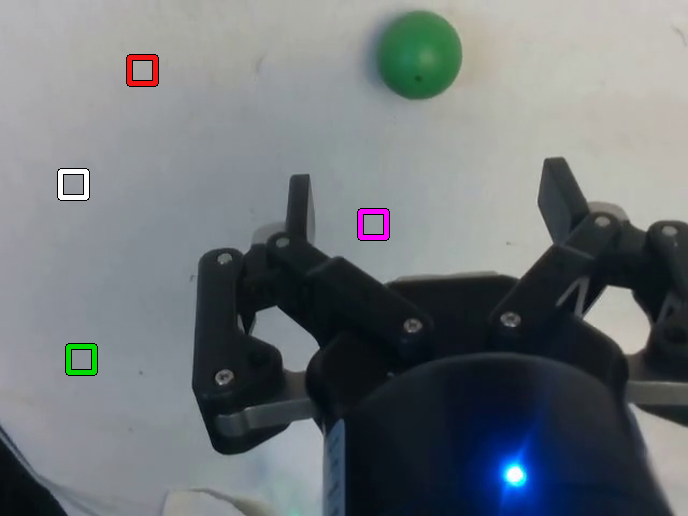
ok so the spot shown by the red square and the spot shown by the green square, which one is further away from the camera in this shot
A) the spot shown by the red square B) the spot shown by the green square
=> B
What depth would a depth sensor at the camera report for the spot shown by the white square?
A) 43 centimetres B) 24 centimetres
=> A
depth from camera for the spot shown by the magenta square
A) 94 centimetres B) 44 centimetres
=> B
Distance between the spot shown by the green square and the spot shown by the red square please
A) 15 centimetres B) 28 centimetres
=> B
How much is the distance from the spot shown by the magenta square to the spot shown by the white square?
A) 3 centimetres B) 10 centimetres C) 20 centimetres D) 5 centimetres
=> C
